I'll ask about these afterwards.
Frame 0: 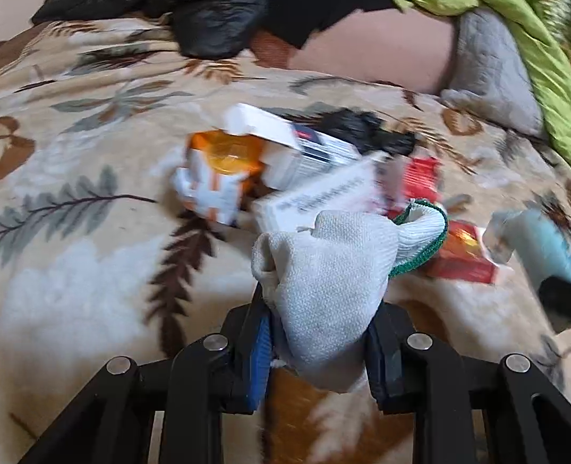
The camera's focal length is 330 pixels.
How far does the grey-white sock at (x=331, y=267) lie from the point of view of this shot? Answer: Somewhere near 90 mm.
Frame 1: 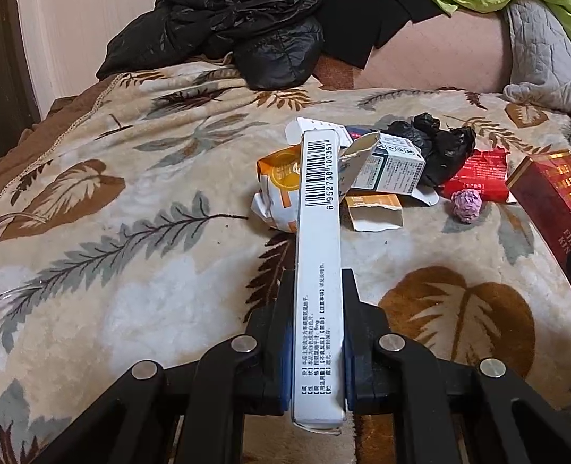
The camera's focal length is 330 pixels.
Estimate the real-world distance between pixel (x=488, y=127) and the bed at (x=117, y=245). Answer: Roughly 502 mm in a straight line.
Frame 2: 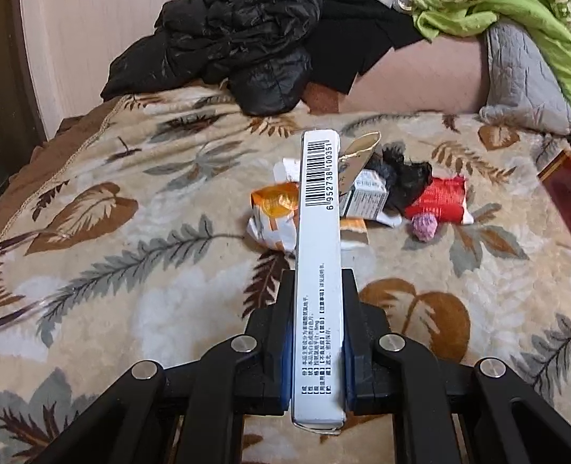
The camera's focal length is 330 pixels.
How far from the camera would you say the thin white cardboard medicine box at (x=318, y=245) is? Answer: The depth is 103 mm.
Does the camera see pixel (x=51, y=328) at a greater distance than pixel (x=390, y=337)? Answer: Yep.
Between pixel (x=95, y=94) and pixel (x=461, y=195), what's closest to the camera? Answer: Pixel (x=461, y=195) is nearer the lens.
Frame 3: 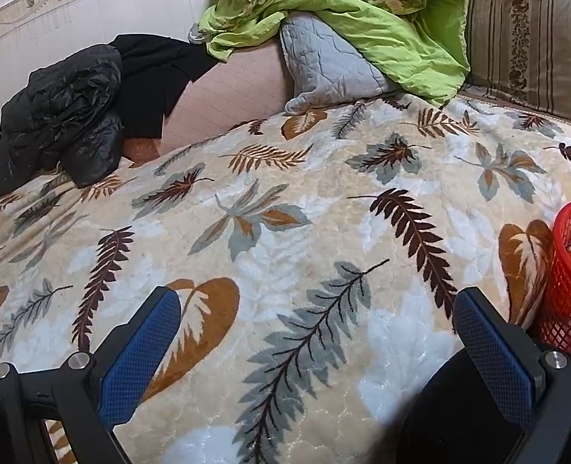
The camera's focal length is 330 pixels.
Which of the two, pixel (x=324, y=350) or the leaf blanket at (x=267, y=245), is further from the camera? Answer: The leaf blanket at (x=267, y=245) is the farther one.
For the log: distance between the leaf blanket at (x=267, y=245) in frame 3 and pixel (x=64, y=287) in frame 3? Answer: My estimate is 277 mm.
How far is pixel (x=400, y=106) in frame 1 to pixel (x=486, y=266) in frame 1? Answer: About 355 mm apart.
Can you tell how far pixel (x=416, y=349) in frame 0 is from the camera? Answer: Somewhere near 70 mm.
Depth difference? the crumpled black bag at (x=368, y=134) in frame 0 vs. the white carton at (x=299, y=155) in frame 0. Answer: 69 mm behind.
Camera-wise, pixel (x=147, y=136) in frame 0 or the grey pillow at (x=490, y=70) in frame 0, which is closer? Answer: Pixel (x=147, y=136) in frame 0.
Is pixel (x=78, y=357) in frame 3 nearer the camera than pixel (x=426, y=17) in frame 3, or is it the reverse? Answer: Pixel (x=78, y=357) in frame 3.
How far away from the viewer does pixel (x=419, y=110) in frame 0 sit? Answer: That's 522 mm.
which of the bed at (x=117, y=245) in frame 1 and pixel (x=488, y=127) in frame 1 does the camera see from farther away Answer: I think pixel (x=488, y=127) in frame 1.
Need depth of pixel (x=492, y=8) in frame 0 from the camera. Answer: Approximately 535 mm.
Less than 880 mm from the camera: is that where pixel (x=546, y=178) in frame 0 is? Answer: Yep.
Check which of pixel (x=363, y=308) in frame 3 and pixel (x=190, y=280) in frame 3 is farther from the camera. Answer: Pixel (x=190, y=280) in frame 3.
